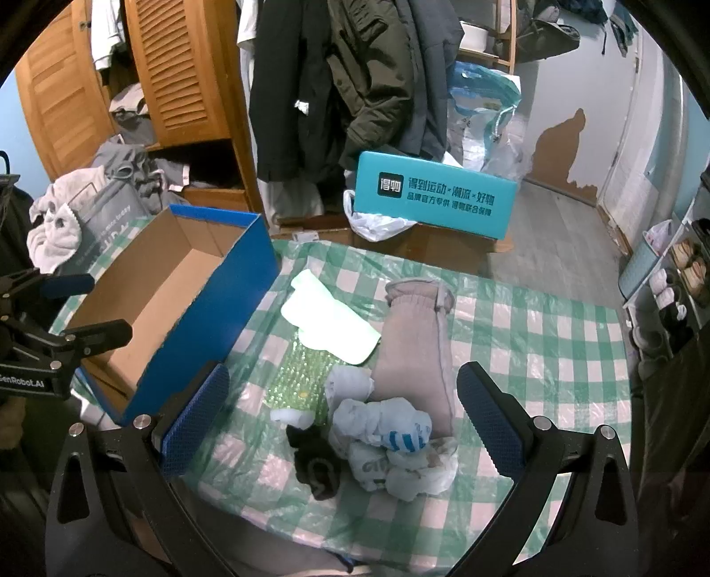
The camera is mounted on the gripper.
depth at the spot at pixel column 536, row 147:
112.3 centimetres
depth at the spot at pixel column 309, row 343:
32.5 centimetres
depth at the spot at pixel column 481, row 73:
36.8 centimetres
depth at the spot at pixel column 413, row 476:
20.2 centimetres
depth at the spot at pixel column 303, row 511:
20.7 centimetres
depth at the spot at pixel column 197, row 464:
23.2 centimetres
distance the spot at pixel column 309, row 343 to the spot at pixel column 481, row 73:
58.6 centimetres
